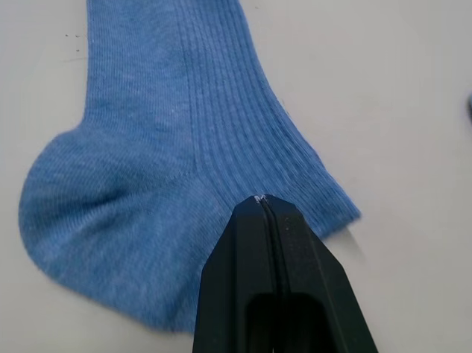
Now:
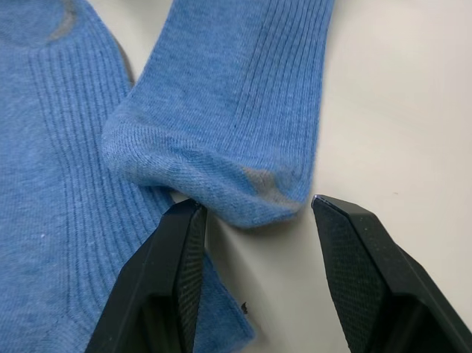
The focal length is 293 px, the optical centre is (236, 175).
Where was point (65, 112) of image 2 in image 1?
[196, 23]
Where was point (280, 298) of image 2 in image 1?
[366, 205]
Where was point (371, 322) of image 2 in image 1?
on the gripper
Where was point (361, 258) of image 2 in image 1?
on the gripper
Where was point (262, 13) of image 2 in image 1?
out of view
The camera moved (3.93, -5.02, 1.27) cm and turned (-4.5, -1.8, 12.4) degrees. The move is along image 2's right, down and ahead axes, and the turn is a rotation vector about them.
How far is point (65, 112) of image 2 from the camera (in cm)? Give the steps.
Match in image 1: (196, 23)
Lens distortion: small
Without the rotation = (196, 23) rotated by (4.5, 1.8, -12.4) degrees = (168, 6)
Parallax in y = 6 - 112 = -106 px
Pixels from centre = 6 - 175 = -169 px
Depth = (focal length * move down - pixels from centre * move ahead) / parallax = (293 * (-5.02) - (-169) * 1.27) / (-106) = (-1470.86 - (-214.63)) / (-106) = -1256.23 / (-106) = 11.9 cm
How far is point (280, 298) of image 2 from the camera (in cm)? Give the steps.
Match in image 1: (366, 205)
Lens distortion: small
Without the rotation = (366, 205) rotated by (4.5, 1.8, -12.4) degrees = (378, 152)
Parallax in y = 152 - 298 = -146 px
Pixels from centre = 152 - 175 = -23 px
Depth = (focal length * move down - pixels from centre * move ahead) / parallax = (293 * (-5.02) - (-23) * 1.27) / (-146) = (-1470.86 - (-29.21)) / (-146) = -1441.65 / (-146) = 9.9 cm
